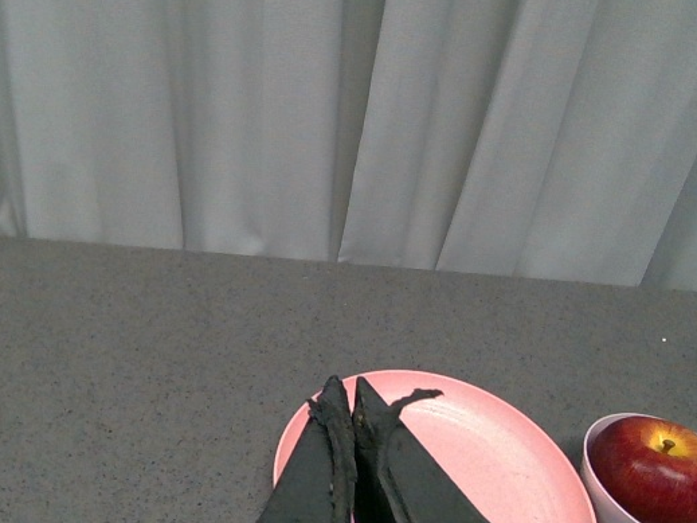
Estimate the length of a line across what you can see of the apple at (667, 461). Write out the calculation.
Physical size: about 7.3 cm
Edge pixels: (622, 507), (695, 434)
Size in the image = sqrt((695 - 622)^2 + (507 - 434)^2) = 103 px
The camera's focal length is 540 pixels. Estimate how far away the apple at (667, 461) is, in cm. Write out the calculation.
Depth = focal length * physical size / size in the image = 540 * 7.3 / 103 = 38.3 cm
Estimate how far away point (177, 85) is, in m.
0.592
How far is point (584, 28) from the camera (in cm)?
52.0
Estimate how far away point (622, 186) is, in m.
0.614
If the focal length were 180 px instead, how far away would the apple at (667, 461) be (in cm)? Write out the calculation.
Depth = focal length * physical size / size in the image = 180 * 7.3 / 103 = 12.8 cm
